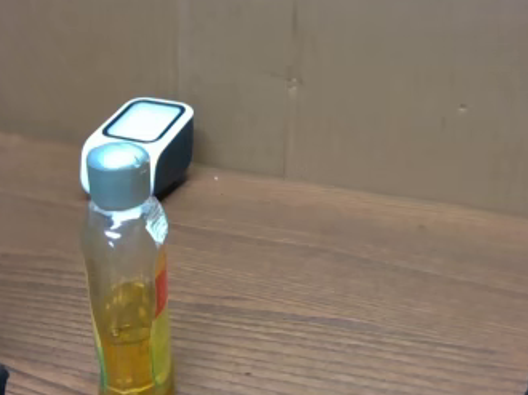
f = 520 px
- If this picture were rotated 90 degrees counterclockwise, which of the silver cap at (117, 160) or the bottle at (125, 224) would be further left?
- the silver cap
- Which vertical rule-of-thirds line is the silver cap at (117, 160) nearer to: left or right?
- left
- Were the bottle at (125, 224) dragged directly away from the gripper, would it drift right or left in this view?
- left
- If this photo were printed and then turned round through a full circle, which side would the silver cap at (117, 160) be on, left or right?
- left
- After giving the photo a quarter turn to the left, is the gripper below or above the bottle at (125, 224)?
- above
